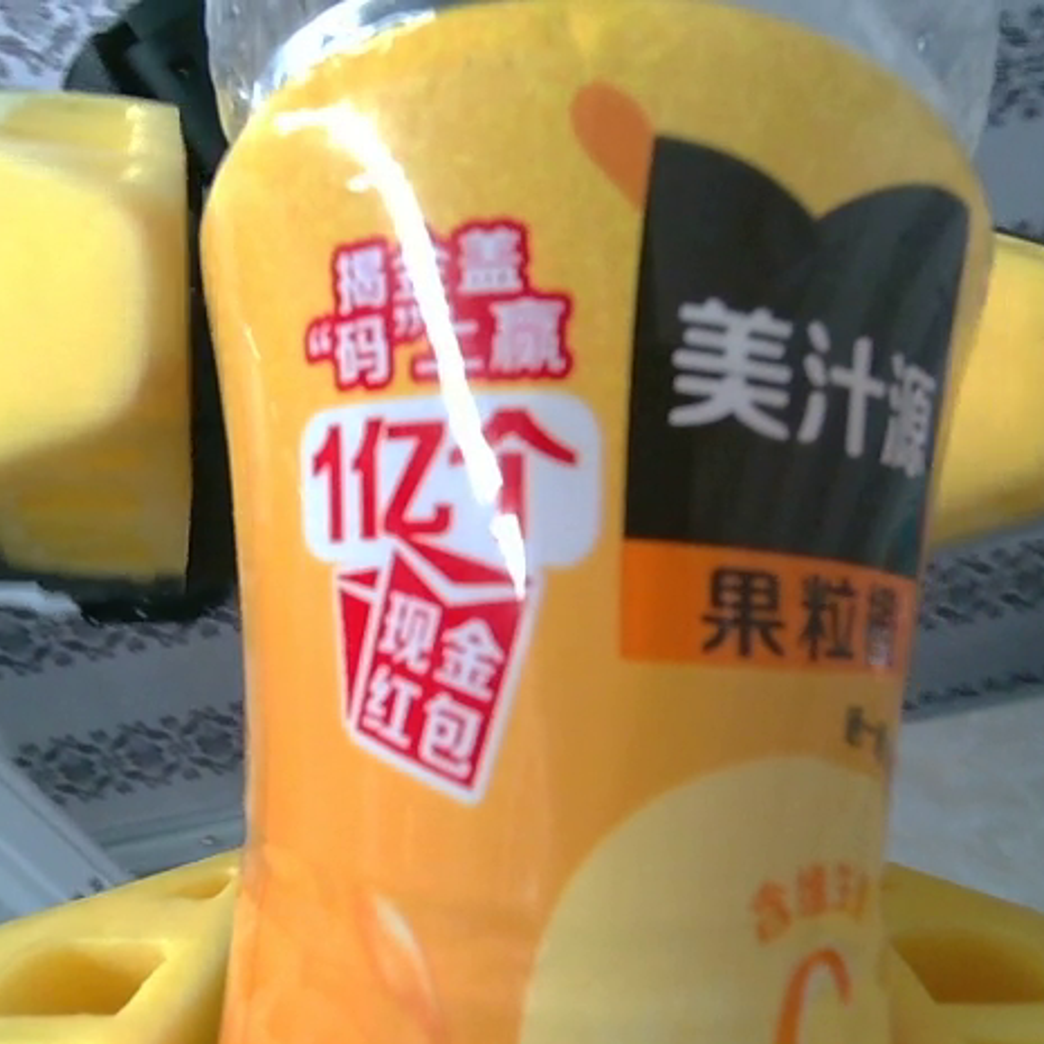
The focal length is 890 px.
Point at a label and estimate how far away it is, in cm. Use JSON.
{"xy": [593, 324], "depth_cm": 5.8}
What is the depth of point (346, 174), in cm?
6.1
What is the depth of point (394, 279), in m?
0.060
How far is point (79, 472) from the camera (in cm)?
7.4
